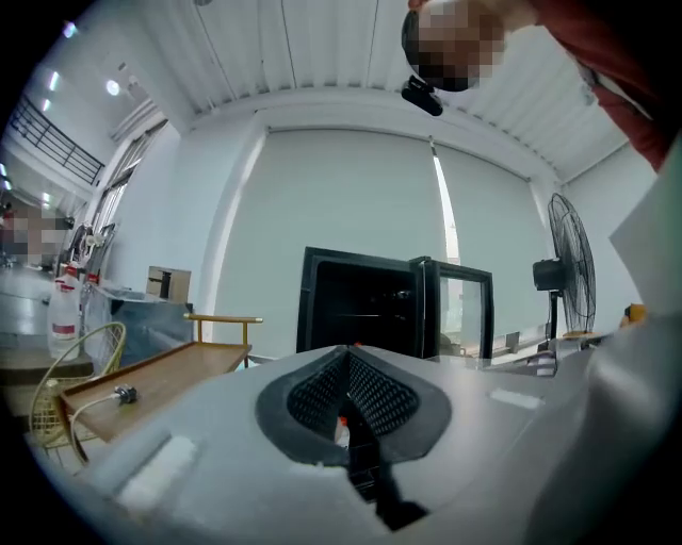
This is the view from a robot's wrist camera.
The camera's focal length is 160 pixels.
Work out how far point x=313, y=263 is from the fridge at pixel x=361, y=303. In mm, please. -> 237 millimeters
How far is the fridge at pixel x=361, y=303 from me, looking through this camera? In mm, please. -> 540 millimeters
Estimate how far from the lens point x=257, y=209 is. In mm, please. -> 1131 millimeters
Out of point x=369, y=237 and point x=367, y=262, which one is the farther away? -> Point x=369, y=237
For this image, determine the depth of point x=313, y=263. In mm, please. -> 401 millimeters
